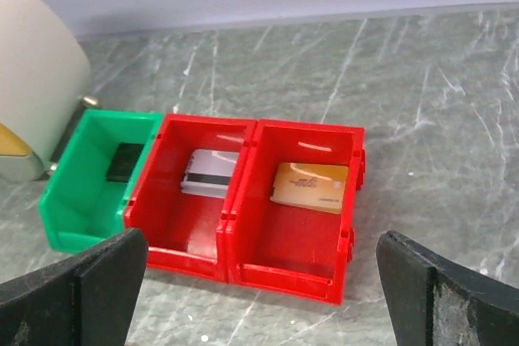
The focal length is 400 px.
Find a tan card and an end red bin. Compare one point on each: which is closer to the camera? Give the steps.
Tan card: at (310, 185), depth ≈ 47.6 cm
End red bin: at (289, 273), depth ≈ 39.6 cm
Compare the depths: 39.6 < 47.6
Answer: end red bin
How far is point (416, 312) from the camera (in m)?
0.109
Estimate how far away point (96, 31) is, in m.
0.725
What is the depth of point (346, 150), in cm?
44.7
